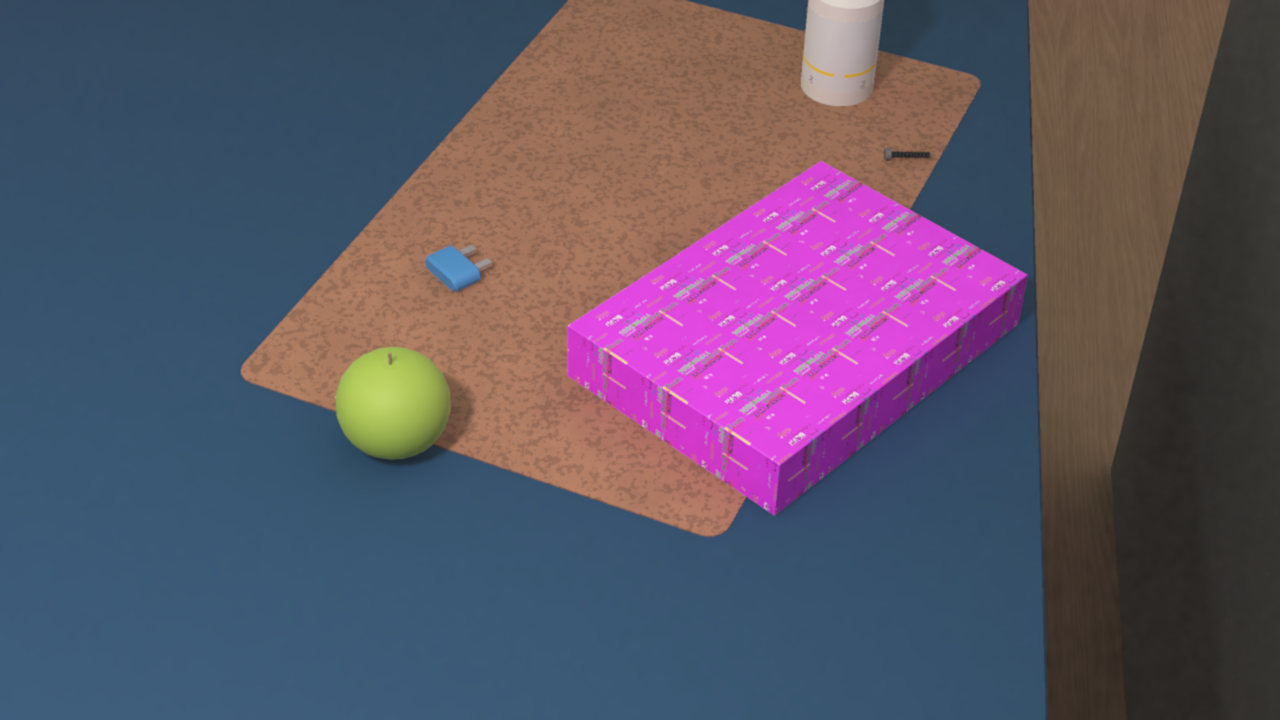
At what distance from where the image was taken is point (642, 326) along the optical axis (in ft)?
5.052

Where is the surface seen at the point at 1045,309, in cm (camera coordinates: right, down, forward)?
(55.7, -6.9, 279.6)

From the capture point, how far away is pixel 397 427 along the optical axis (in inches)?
57.19

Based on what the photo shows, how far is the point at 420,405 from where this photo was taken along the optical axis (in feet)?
4.777

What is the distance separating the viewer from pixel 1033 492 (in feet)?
4.905

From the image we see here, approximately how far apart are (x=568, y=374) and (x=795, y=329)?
0.587 feet

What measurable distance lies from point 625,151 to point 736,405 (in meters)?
0.394

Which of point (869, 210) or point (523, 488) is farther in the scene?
point (869, 210)

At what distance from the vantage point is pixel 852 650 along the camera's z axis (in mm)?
1378

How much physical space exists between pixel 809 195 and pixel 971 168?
0.657 feet

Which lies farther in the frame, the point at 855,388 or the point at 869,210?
the point at 869,210

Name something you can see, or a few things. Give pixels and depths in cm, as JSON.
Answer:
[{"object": "box", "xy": [795, 333], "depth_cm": 153.9}]

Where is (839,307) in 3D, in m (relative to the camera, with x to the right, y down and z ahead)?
(0.153, -0.040, 1.563)

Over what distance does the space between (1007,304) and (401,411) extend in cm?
48.8

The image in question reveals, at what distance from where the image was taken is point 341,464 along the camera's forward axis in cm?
149.8

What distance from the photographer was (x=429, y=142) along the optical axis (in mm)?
1800

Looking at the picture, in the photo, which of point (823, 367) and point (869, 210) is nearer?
point (823, 367)

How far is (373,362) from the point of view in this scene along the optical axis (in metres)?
1.467
